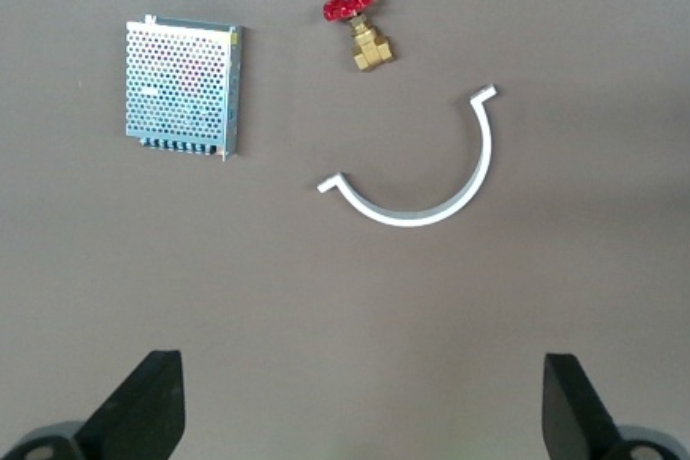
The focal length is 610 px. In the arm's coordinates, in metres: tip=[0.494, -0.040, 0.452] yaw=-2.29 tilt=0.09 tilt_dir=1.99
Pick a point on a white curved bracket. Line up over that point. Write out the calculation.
White curved bracket: pixel (433, 215)
Going straight down, the gripper lands at: (409, 138)
Offset right in the image ≈ 0.023 m
Offset up in the image ≈ -0.076 m
Image right, in the arm's axes = (cos(yaw), sin(yaw)) = (cos(-2.29), sin(-2.29)) = (-0.659, -0.752)
Image up, in the arm's axes = (-sin(yaw), cos(yaw)) = (0.752, -0.659)
Move = offset right × image right + offset up × image up = 0.023 × (-0.659, -0.752) + (-0.076) × (0.752, -0.659) = (-0.072, 0.033) m
Target = tip + move = (0.494, -0.040) + (-0.072, 0.033) = (0.422, -0.007) m
Length of the move = √((-0.072)² + 0.033²) = 0.079 m
Lined up already (within 0.02 m)? 0.079 ≥ 0.02, so no
